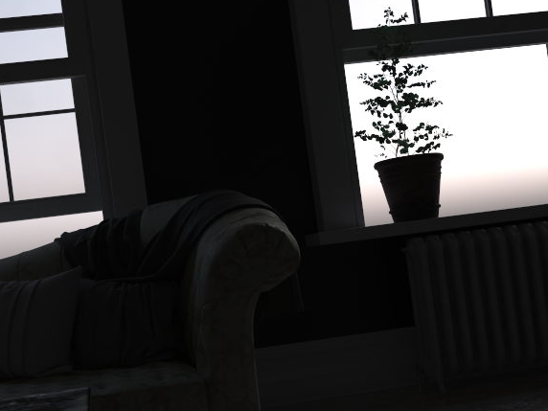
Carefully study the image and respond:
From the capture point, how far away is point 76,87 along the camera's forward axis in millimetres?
4515

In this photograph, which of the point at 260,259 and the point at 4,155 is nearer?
the point at 260,259

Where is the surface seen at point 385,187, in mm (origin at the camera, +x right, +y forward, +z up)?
(600, 4695, 95)

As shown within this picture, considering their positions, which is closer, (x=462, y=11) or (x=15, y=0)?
(x=15, y=0)

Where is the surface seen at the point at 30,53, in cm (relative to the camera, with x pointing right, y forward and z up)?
(-129, 445, 81)

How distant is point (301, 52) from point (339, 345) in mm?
1622

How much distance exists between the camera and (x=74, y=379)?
3121 mm

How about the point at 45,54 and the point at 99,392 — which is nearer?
the point at 99,392

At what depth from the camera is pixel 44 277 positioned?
3772mm

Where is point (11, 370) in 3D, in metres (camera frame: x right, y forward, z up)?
(-1.06, 3.33, -0.67)

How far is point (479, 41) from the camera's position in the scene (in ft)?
16.4

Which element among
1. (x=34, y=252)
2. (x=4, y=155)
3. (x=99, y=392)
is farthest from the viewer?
(x=4, y=155)

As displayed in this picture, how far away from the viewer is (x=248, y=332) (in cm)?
297

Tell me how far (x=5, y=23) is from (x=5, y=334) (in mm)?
1865

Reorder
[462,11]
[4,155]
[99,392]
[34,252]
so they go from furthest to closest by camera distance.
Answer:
[462,11], [4,155], [34,252], [99,392]

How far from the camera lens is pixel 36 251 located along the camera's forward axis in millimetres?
3905

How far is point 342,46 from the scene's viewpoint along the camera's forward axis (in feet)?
15.7

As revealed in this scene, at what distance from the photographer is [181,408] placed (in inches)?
114

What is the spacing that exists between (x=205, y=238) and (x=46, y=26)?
1852 mm

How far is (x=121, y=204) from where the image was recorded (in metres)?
4.43

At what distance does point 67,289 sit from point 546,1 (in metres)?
3.27

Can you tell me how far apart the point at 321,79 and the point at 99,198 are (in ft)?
4.49

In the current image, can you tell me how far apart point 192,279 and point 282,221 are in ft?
1.53
